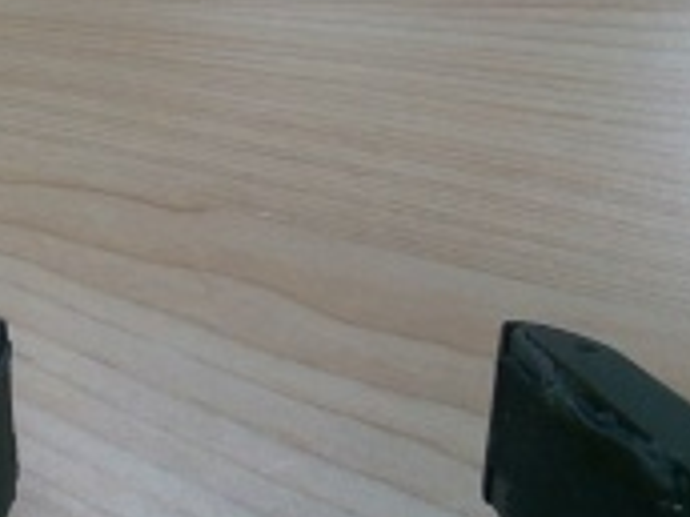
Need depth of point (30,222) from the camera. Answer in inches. About 7.6 in.
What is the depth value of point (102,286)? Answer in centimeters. About 17.9 cm.
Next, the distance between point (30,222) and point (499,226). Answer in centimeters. About 10.2 cm.
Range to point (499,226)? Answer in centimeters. About 18.1 cm.
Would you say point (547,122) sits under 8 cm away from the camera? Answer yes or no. No.
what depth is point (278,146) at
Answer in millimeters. About 203 mm.
